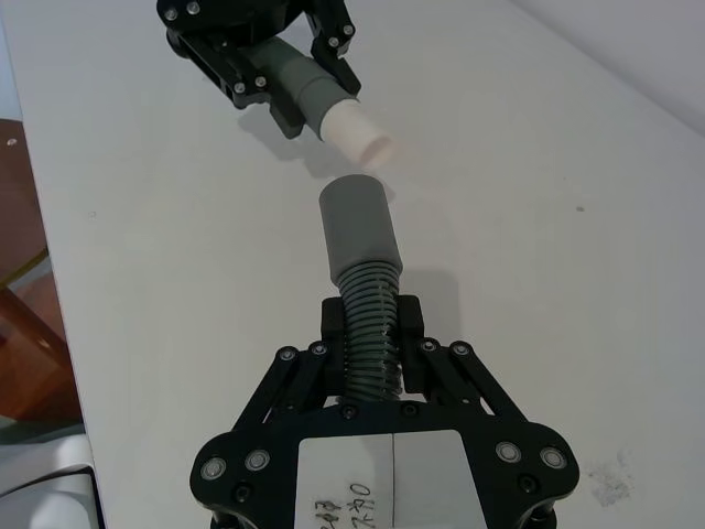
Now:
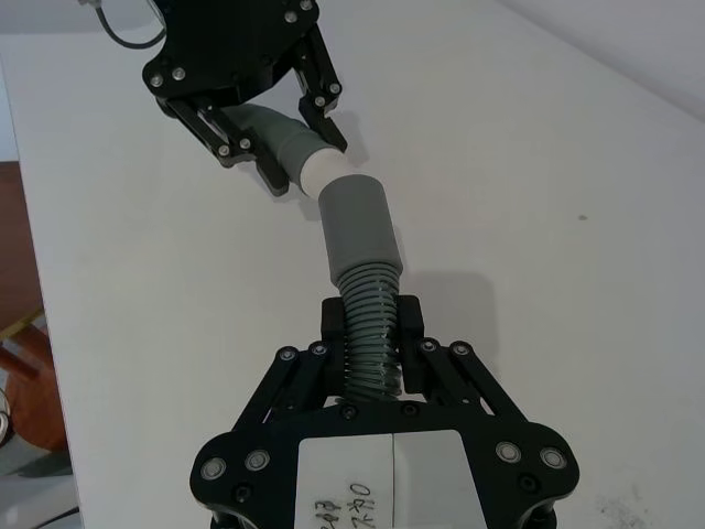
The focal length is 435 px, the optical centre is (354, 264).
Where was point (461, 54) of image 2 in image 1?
[471, 45]
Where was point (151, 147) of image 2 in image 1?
[160, 111]
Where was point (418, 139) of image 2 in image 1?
[428, 123]
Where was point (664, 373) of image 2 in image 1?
[651, 354]
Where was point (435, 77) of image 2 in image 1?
[446, 65]
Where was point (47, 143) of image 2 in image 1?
[51, 99]
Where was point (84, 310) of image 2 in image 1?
[90, 266]
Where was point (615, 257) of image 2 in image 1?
[610, 247]
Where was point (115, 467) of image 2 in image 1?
[122, 419]
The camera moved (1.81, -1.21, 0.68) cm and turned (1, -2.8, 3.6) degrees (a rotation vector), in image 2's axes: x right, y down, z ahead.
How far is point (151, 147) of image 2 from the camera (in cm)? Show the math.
Match in image 1: (160, 111)
Lens distortion: small
Without the rotation = (160, 111) rotated by (-1, 2.8, -3.6) degrees = (177, 134)
Shift in x = 177 - 151 = 26 px
Pixels from centre = 177 - 354 = -177 px
Depth = (focal length * move right - pixels from centre * move ahead) / shift = (435 * 1.81 - (-177) * 0.68) / 26 = (787.35 - (-120.36)) / 26 = 907.71 / 26 = 34.9 cm
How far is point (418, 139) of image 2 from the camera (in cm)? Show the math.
Match in image 1: (428, 123)
Lens distortion: small
Without the rotation = (428, 123) rotated by (-1, 2.8, -3.6) degrees = (441, 125)
Shift in x = 441 - 418 = 23 px
Pixels from centre = 441 - 354 = 87 px
Depth = (focal length * move right - pixels from centre * move ahead) / shift = (435 * 1.81 - 87 * 0.68) / 23 = (787.35 - 59.16) / 23 = 728.19 / 23 = 31.7 cm
